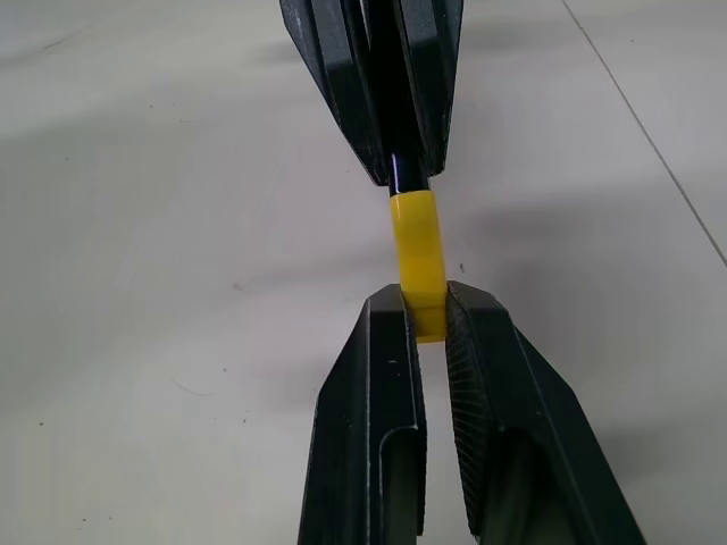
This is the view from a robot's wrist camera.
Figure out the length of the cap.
3.1 centimeters
